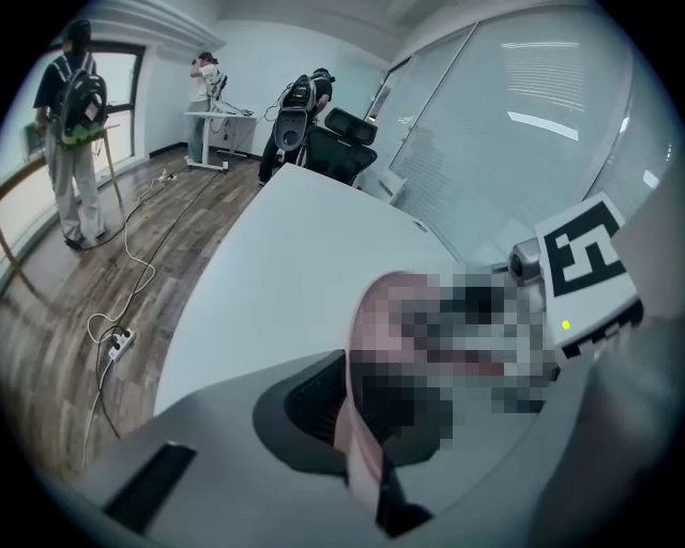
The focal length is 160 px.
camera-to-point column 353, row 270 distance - 22 cm
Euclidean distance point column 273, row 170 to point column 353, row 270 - 299 cm
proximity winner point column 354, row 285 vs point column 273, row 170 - point column 354, row 285
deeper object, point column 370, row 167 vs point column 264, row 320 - point column 370, row 167
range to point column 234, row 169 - 188 cm
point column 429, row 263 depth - 36 cm
